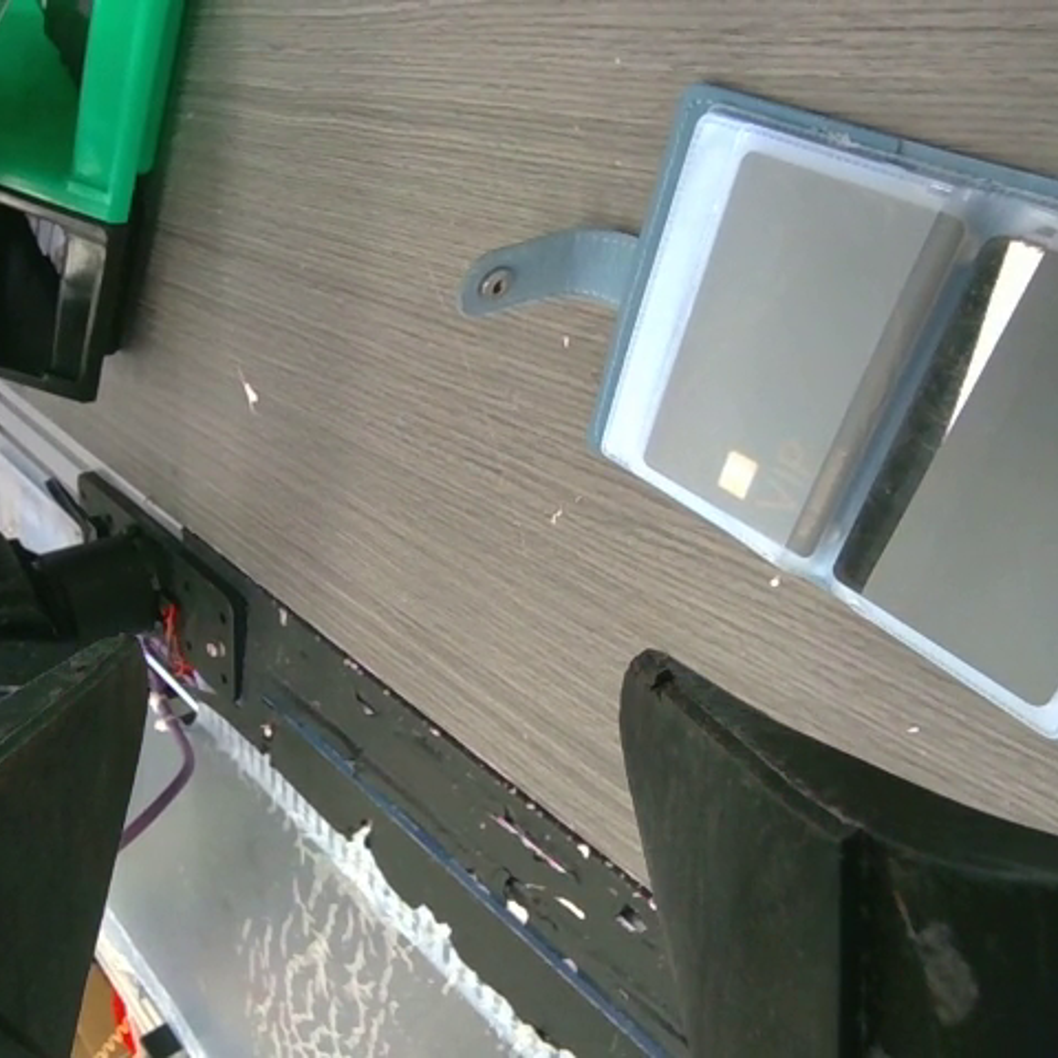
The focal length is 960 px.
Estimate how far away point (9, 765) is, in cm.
9.7
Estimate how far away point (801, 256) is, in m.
0.22
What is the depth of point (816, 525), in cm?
23.2
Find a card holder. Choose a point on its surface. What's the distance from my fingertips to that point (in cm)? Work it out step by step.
Where the fingertips would meet: at (378, 657), depth ≈ 14.9 cm
Card holder: at (977, 375), depth ≈ 19.6 cm
Ahead = object depth − fingertip depth = 19.6 − 14.9 = 4.7 cm
Right of the fingertips ≈ 12.3 cm
Down from the fingertips ≈ -5.2 cm
Straight-line distance = √(ahead² + right² + down²) = √(4.7² + 12.3² + (-5.2)²) = 14.2 cm
